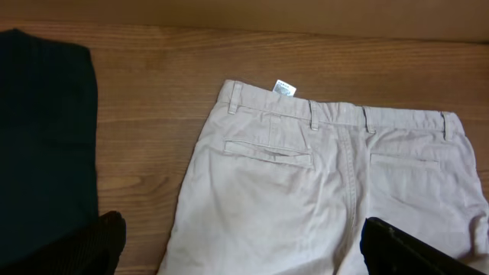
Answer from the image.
Input: Say how far the tool tip is from the white label at pixel column 283, row 88. Reply in plain English.
Output: The gap between the jaw tips and the white label at pixel column 283, row 88 is about 365 millimeters.
Input: Report the depth value at the shorts at pixel column 306, row 166. Reply in plain English.
Output: Along the camera's viewing axis, the shorts at pixel column 306, row 166 is 410 millimeters out.
Input: For alignment with the stitched pocket at pixel column 270, row 153, is a left correction of the hand required? Yes or no?
Output: no
Input: Tell me which way, left or right, the TCP should go for the shorts at pixel column 306, row 166. Reply in plain English.
Output: With the gripper as reference, the shorts at pixel column 306, row 166 sits to the right.
Input: For alignment with the black garment at pixel column 48, row 84, what lateral step should the arm take? Reply in plain English.
Output: The lateral move that lines the hand up with the black garment at pixel column 48, row 84 is 291 millimeters left.
Input: What's the remaining forward stroke to the black garment at pixel column 48, row 84? Reply in plain English.
Output: Along where the gripper points, the separation between its tips and the black garment at pixel column 48, row 84 is 289 millimeters.
